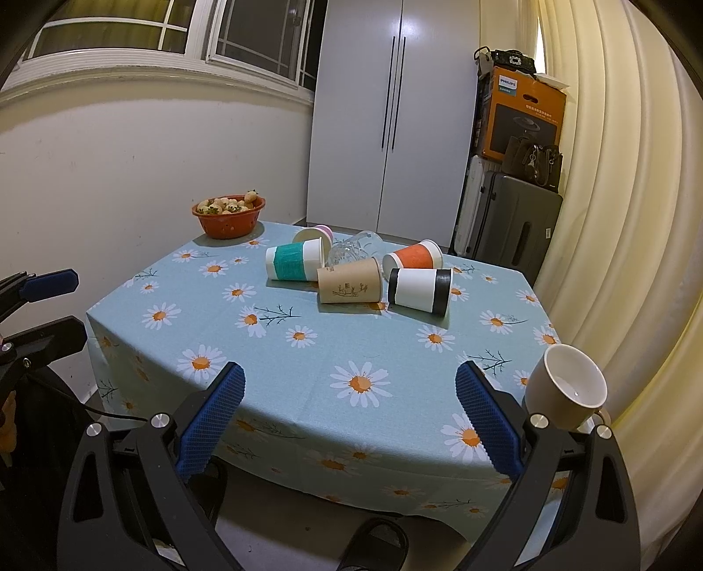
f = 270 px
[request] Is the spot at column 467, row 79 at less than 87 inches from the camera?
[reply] Yes
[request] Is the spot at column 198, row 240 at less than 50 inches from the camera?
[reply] Yes
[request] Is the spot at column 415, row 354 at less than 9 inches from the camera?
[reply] No
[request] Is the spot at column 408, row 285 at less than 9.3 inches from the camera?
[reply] No
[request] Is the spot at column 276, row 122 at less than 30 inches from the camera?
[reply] No
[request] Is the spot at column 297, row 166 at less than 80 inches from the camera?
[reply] Yes
